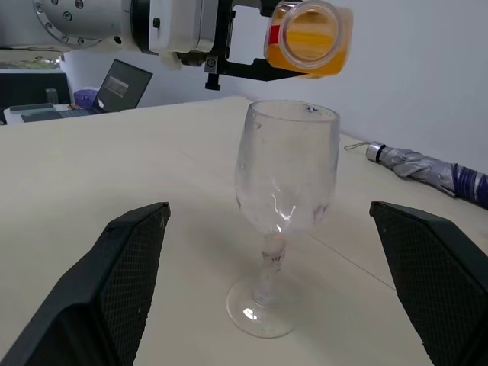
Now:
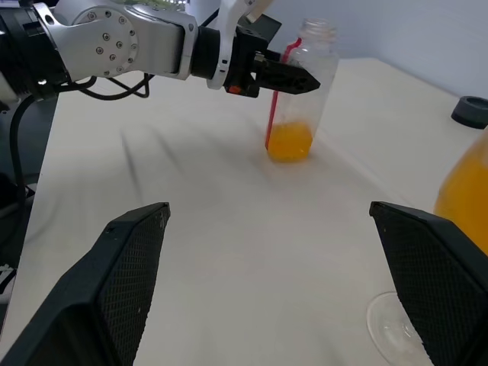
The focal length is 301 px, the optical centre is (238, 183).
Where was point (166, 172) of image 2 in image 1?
[20, 223]
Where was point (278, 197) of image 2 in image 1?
hidden
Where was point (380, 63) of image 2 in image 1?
[241, 100]
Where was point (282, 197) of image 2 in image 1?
hidden
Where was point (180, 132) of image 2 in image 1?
[39, 182]
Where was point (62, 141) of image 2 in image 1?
out of view
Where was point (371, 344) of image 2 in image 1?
[224, 329]
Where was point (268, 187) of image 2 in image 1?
hidden
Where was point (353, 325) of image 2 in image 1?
[209, 317]
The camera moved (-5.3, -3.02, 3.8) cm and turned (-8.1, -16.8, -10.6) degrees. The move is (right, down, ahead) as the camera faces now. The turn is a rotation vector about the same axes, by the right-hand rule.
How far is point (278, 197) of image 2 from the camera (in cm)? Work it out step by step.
Match in image 1: hidden, so can't triangulate
Depth by eye ≈ 33.3 cm
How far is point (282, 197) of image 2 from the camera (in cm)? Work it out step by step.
Match in image 1: hidden, so can't triangulate
Depth by eye ≈ 33.5 cm
